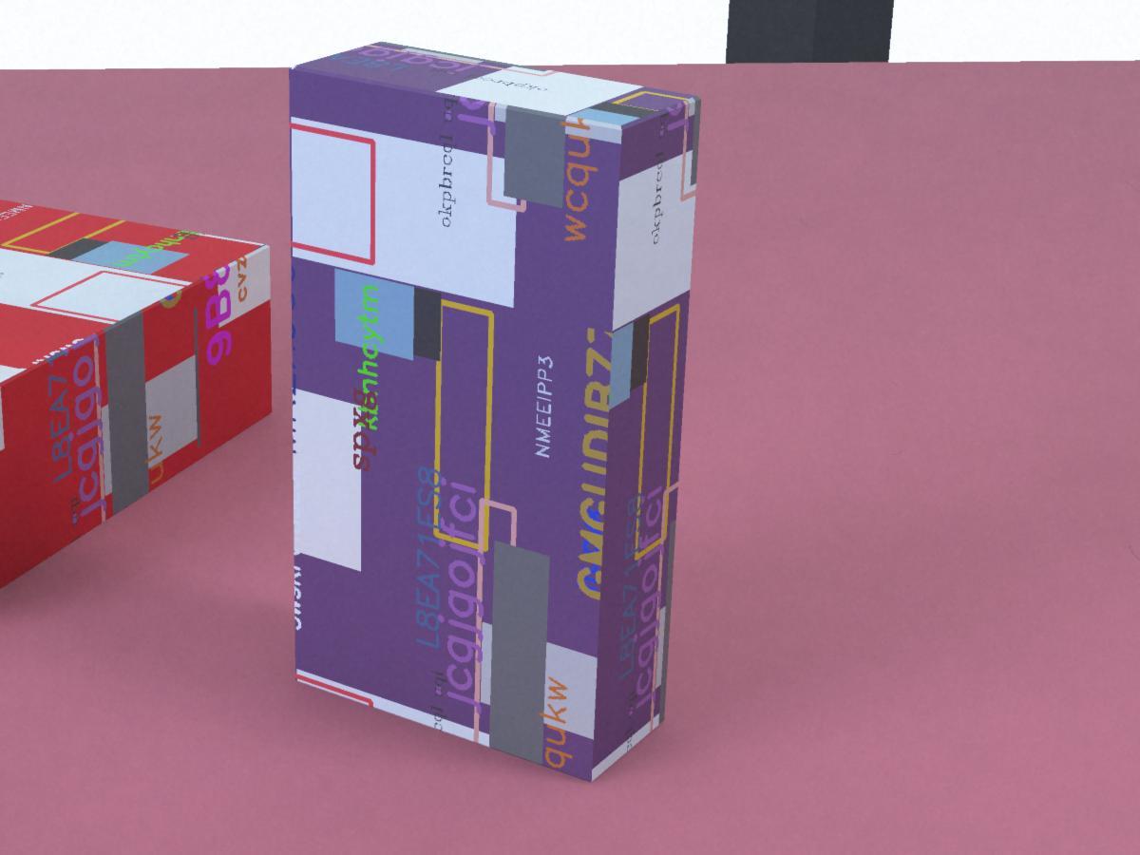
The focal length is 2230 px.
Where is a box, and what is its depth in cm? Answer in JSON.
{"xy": [488, 393], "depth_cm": 53.8}
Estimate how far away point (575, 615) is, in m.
0.55
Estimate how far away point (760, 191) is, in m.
1.07
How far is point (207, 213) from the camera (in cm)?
100.4
